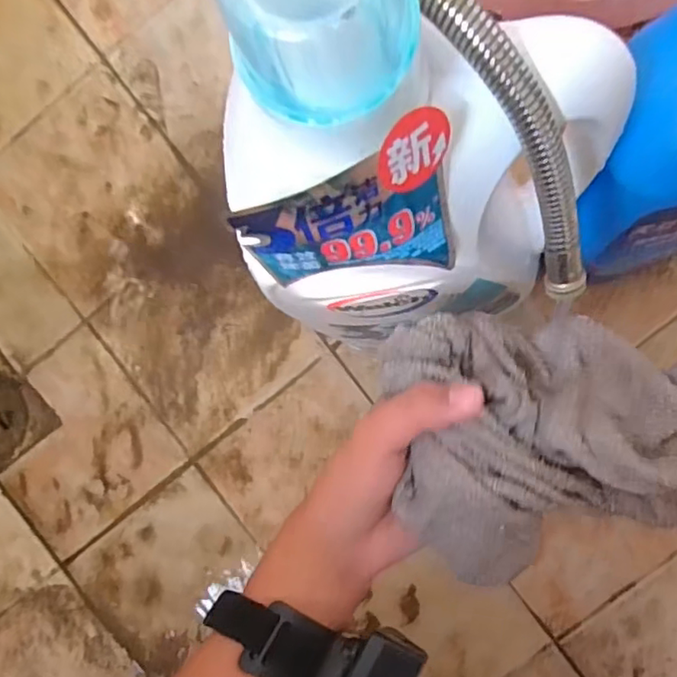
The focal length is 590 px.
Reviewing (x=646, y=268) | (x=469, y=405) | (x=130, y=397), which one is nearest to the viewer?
(x=469, y=405)

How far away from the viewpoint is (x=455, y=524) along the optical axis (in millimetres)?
270

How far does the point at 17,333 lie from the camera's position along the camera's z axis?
540 mm

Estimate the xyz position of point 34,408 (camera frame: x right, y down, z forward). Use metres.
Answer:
(-0.256, 0.067, 0.525)

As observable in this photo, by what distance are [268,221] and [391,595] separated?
35.4 cm

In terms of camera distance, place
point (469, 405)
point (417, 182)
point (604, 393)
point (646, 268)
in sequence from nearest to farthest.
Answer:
point (417, 182) < point (469, 405) < point (604, 393) < point (646, 268)

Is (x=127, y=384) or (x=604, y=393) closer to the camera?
(x=604, y=393)

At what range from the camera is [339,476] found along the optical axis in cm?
27.3

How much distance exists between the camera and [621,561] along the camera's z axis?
1.383 ft

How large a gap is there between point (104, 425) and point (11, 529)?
12.1cm

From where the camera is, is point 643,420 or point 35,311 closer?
point 643,420

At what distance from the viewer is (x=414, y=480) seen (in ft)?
0.908

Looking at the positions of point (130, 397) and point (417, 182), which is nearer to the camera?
point (417, 182)

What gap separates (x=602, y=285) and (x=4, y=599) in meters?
0.564

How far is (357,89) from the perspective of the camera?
0.185m

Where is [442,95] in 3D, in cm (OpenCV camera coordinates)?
(3.7, -7.9, 22.0)

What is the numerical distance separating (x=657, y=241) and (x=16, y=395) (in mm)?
518

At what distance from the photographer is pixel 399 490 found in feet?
0.909

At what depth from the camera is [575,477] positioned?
26.8cm

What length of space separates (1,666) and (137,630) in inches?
4.88

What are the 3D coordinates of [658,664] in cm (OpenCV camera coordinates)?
(25.6, 26.0, 40.6)

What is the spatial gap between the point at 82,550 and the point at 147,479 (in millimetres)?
85

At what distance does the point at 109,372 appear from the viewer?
52.3 centimetres
